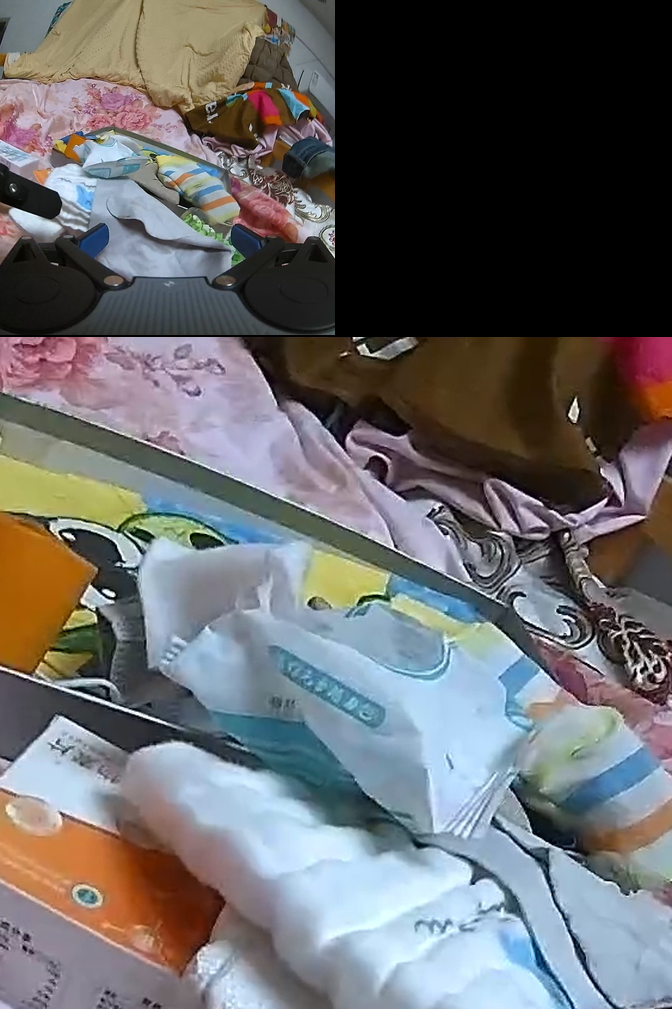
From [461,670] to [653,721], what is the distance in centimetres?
30.9

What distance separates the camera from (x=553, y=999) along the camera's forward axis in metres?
0.174

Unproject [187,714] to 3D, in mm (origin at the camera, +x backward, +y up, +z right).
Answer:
(-281, -12, -47)

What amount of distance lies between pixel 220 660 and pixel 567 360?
21.92 inches

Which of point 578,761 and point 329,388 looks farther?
point 329,388

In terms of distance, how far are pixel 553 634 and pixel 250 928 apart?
43.3 centimetres

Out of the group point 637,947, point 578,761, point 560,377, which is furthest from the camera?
point 560,377

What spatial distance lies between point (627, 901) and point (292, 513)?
348mm

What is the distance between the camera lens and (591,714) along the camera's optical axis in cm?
35.6

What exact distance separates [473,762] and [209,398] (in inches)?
20.76

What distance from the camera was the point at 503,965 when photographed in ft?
0.554

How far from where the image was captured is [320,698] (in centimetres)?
21.0

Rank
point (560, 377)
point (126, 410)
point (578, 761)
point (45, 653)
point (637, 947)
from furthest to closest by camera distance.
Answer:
point (560, 377)
point (126, 410)
point (578, 761)
point (45, 653)
point (637, 947)

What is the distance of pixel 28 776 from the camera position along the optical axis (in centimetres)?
21.7

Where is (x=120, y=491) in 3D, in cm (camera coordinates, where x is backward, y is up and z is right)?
(-48.5, 10.4, -12.0)

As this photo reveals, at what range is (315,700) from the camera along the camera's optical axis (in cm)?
21.1

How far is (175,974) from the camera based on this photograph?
0.183 meters

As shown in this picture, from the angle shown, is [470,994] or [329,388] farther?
[329,388]

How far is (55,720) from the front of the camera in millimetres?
266

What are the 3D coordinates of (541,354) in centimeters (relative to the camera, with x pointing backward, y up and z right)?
(-67.5, 26.1, 15.6)

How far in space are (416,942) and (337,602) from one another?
36.3 cm

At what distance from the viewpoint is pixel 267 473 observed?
641 millimetres

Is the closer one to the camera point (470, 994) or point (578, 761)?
point (470, 994)
